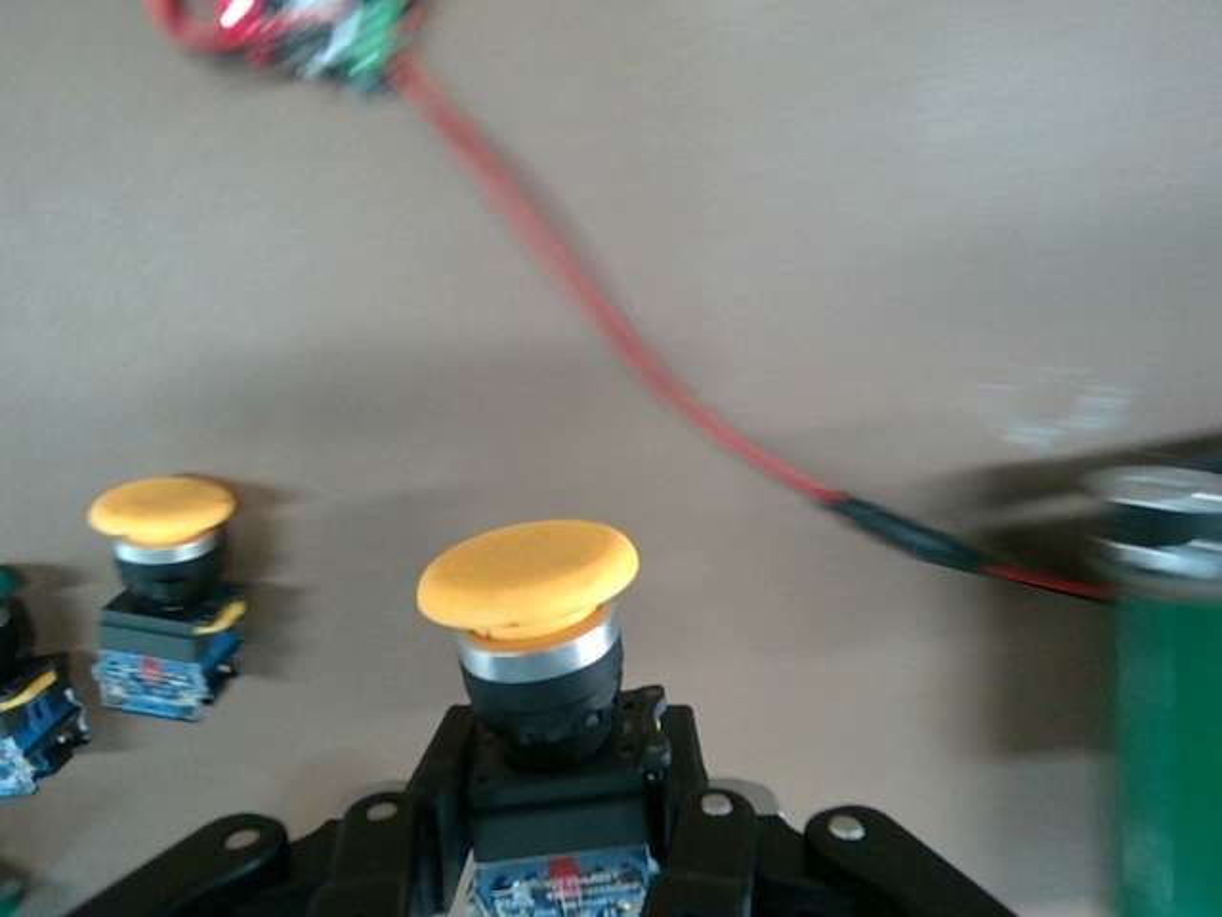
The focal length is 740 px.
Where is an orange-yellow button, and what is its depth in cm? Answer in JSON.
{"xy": [527, 581], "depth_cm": 12.8}
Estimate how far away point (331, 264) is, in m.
0.234
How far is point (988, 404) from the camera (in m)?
0.240
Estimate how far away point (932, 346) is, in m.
0.235
